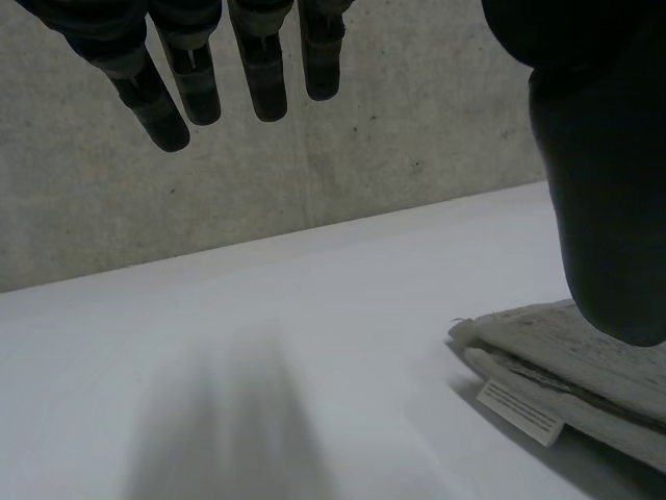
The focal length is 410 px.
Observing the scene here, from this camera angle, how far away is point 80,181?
57.4cm

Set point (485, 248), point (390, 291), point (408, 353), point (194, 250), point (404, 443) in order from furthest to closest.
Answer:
point (194, 250)
point (485, 248)
point (390, 291)
point (408, 353)
point (404, 443)

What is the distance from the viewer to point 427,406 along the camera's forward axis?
0.875 ft

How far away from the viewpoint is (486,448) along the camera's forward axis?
23.1 cm

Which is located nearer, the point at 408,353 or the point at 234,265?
the point at 408,353

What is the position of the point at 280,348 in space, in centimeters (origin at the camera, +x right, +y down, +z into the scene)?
(-4.6, 8.1, 34.9)

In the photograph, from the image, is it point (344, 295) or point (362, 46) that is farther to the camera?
point (362, 46)

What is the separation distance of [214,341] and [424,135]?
534 mm

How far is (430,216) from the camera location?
2.243 ft

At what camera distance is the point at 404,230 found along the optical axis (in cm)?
61.7

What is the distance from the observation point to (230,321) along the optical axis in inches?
15.97

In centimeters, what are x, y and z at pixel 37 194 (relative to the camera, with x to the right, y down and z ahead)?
(-41.1, -8.2, 56.2)

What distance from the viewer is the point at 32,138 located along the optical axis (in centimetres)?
54.5

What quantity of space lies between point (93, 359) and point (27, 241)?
0.32 metres

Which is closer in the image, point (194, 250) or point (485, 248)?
point (485, 248)

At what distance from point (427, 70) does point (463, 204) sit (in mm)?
241

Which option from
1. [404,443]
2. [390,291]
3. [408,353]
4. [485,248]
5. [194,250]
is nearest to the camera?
[404,443]

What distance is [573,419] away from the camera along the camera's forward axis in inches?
8.39

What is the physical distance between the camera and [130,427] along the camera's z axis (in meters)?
0.27

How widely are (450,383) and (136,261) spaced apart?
51.5 cm

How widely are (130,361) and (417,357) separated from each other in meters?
0.24

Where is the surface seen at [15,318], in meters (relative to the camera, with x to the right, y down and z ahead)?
(-0.371, 0.075, 0.471)

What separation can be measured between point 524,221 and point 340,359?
411 mm
